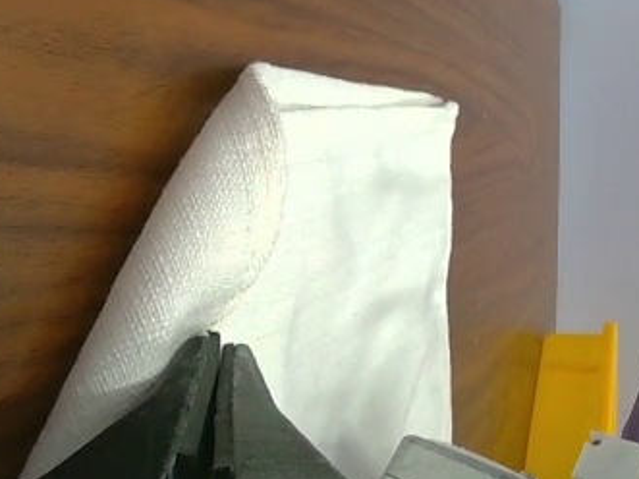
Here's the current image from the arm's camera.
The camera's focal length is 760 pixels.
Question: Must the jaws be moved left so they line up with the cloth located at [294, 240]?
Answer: No.

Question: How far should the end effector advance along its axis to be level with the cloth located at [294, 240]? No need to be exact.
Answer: 4 cm.

